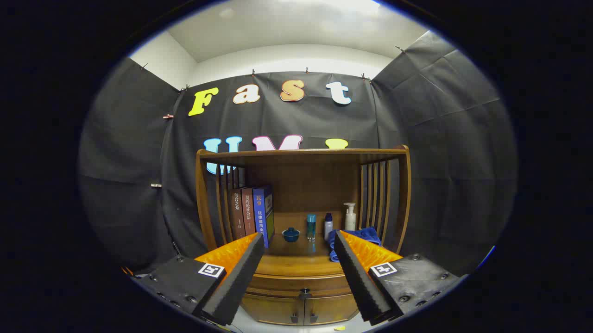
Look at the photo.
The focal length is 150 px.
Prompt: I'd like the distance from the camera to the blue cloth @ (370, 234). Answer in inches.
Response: 17.9 in

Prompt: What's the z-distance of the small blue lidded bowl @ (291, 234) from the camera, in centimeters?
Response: 55.7 cm

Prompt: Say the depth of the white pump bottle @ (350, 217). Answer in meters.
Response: 0.592 m

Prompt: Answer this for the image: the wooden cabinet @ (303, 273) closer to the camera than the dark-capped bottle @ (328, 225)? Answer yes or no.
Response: yes

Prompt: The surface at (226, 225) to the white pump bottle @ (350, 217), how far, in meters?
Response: 0.495 m

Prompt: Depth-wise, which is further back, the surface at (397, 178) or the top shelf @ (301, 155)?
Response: the surface at (397, 178)

